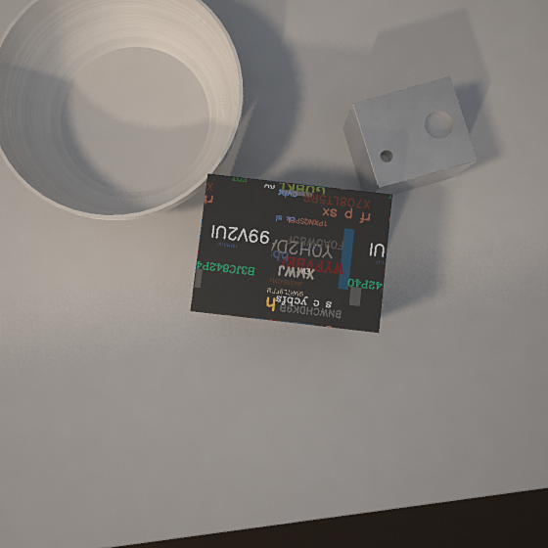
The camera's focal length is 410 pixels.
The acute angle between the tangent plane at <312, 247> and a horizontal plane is 0°.
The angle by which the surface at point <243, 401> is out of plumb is 90°.
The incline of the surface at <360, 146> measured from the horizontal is 89°.
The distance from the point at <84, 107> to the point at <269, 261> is 20.1 cm.
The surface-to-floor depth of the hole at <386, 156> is 0.9 cm.
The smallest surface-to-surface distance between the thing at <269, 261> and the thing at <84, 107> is 0.5 cm.
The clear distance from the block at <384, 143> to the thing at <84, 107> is 7.5 cm.
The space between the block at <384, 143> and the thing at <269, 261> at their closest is 1.0 cm.
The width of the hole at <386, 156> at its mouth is 0.9 cm.
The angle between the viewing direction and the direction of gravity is 4°.
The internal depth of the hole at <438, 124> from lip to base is 0.4 cm.
